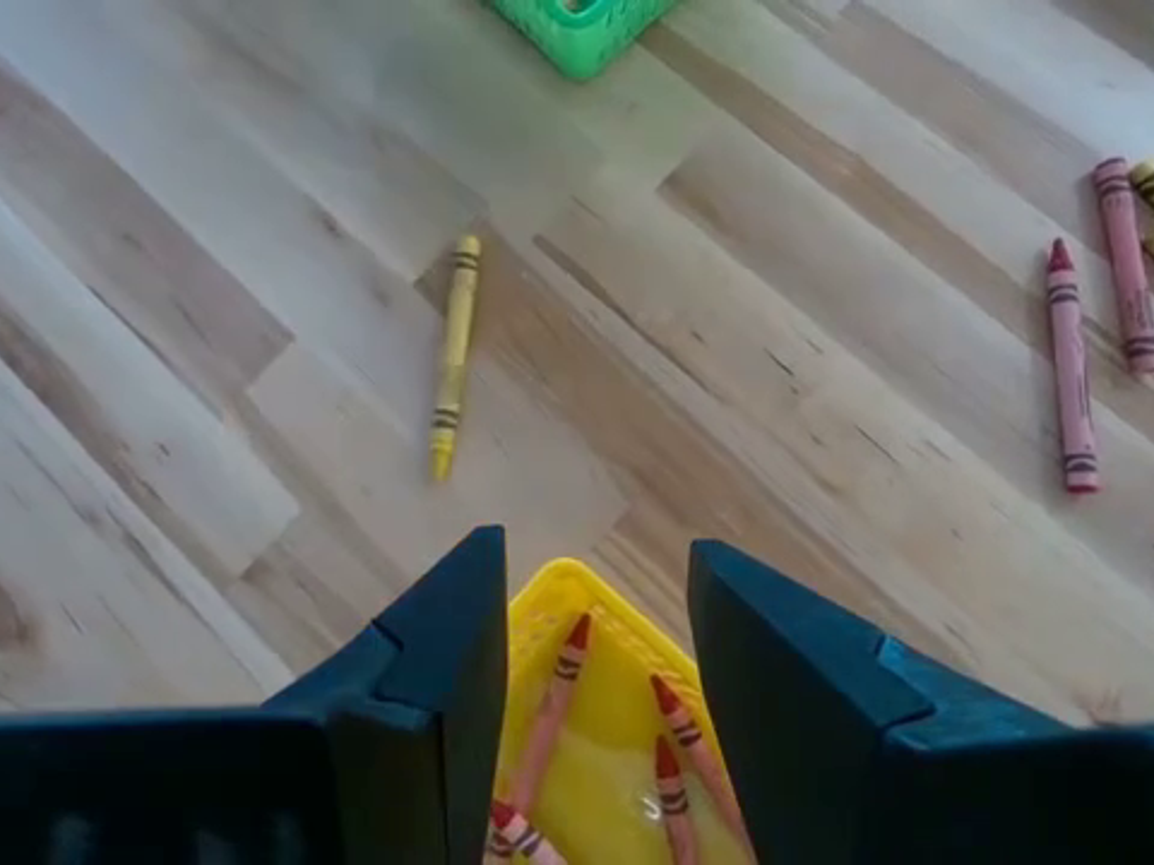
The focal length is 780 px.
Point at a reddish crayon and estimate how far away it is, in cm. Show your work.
Location: (1114, 188)
Edges: (1108, 159), (1146, 372)
Apparent size = √((1146 − 1108)² + (372 − 159)²) = 216 px
Actual size ≈ 7.9 cm
Depth = focal length × actual size / apparent size = 780 × 7.9 / 216 = 28.5 cm
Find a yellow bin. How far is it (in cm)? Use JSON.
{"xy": [595, 813], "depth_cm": 26.1}
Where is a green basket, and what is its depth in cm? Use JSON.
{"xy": [580, 37], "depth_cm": 26.4}
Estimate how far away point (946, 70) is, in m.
0.300
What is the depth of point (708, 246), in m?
0.295
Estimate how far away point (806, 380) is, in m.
0.284
